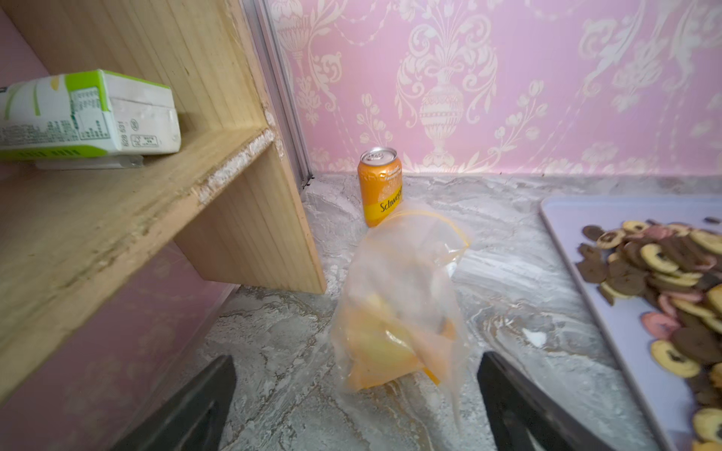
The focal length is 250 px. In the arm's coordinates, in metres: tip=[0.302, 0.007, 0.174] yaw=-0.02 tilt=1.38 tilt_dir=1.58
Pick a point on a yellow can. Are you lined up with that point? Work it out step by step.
Yellow can: pixel (379, 165)
Going straight down, the gripper lands: below the picture
Offset right in the picture ≈ 0.023 m
Offset up in the picture ≈ 0.273 m
Picture right, in the arm's axes = (cos(yaw), sin(yaw)) = (cos(-0.02), sin(-0.02)) = (1.000, -0.020)
Picture up, in the arm's axes = (-sin(yaw), cos(yaw)) = (0.020, 1.000)
Move = offset right × picture right + offset up × picture up = 0.023 × (1.000, -0.020) + 0.273 × (0.020, 1.000) = (0.028, 0.273) m
Goal = tip + move = (0.302, 0.007) + (0.028, 0.273) = (0.330, 0.280) m
Distance to move = √(0.028² + 0.273²) = 0.274 m
Lined up (within 0.02 m)? 0.274 ≥ 0.02, so no
